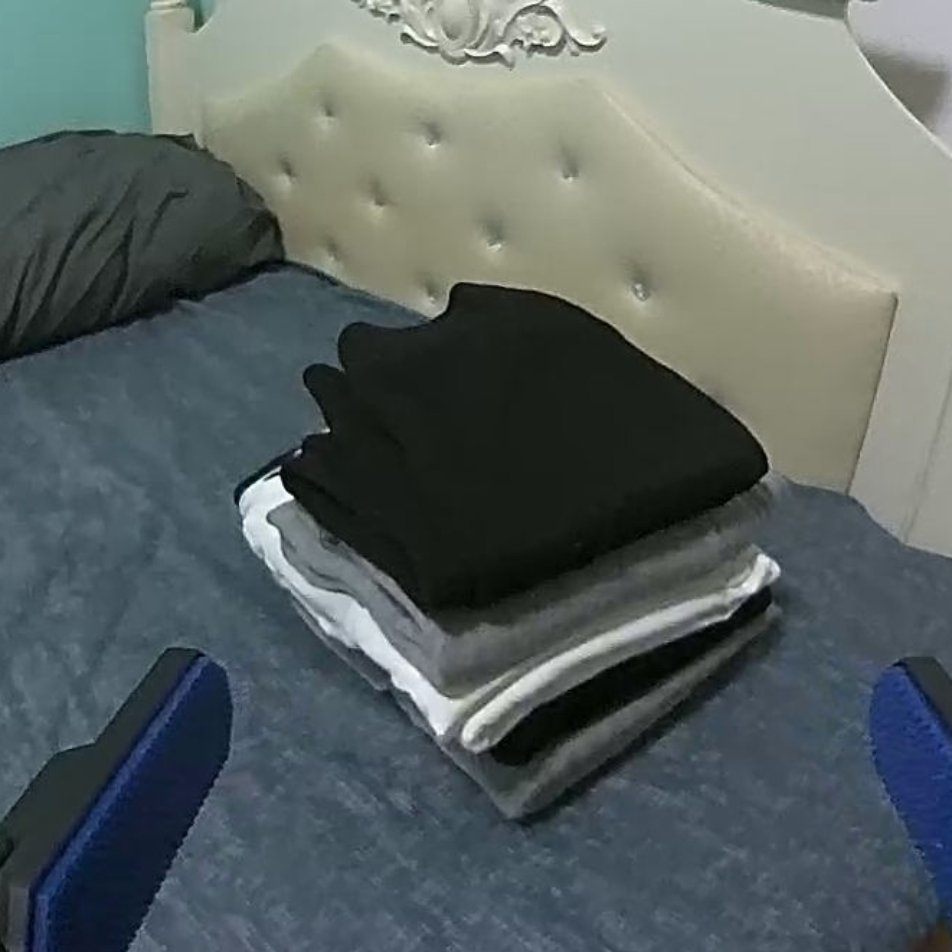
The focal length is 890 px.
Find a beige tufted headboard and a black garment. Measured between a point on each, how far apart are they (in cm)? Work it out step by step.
Beige tufted headboard: at (509, 45), depth ≈ 87.7 cm
Black garment: at (509, 441), depth ≈ 48.6 cm
Difference across the image ≈ 39.6 cm
Depth difference = 87.7 - 48.6 = 39.1 cm
Distance = √(difference across the image² + depth difference²) = √(39.6² + 39.1²) = 55.7 cm
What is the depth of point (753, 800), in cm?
53.7
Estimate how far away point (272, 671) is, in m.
0.63
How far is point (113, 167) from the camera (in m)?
1.09
